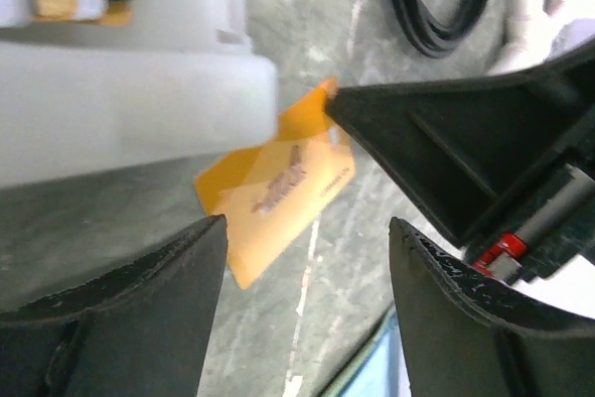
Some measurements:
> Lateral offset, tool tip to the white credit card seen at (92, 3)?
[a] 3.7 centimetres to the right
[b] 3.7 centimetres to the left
b
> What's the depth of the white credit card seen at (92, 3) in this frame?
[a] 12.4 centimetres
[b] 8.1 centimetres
b
